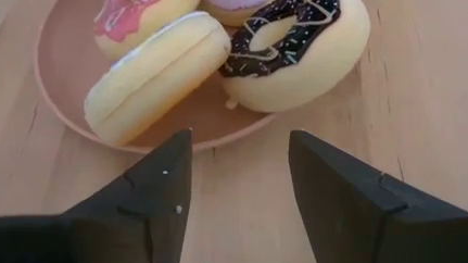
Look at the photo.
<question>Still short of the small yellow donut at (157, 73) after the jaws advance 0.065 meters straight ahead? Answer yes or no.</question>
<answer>No.</answer>
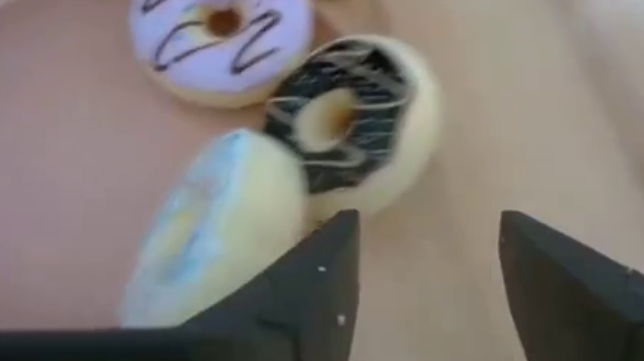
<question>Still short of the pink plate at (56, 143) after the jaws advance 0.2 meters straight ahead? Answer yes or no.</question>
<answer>No.</answer>
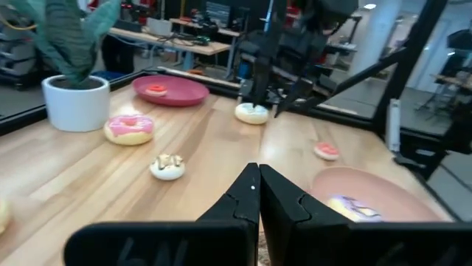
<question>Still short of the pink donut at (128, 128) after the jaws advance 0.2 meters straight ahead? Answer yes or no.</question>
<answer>Yes.</answer>
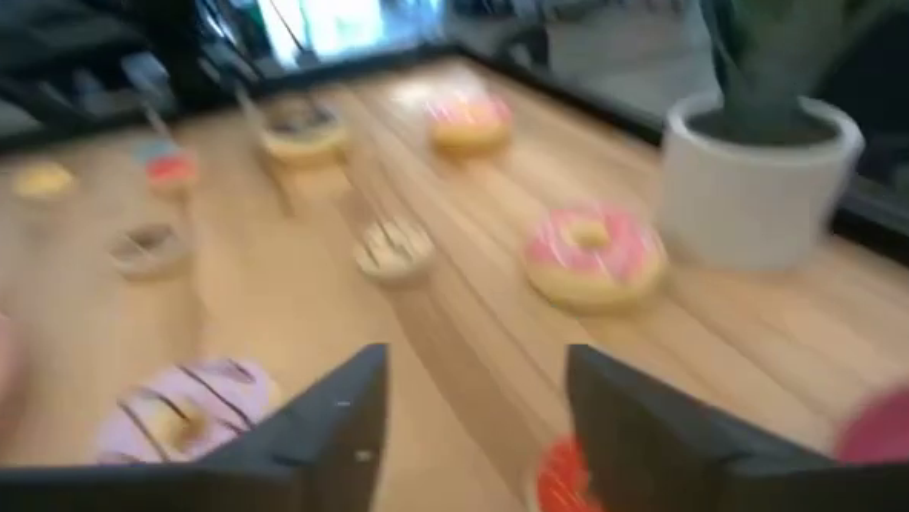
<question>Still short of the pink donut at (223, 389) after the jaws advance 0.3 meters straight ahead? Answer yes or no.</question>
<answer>No.</answer>
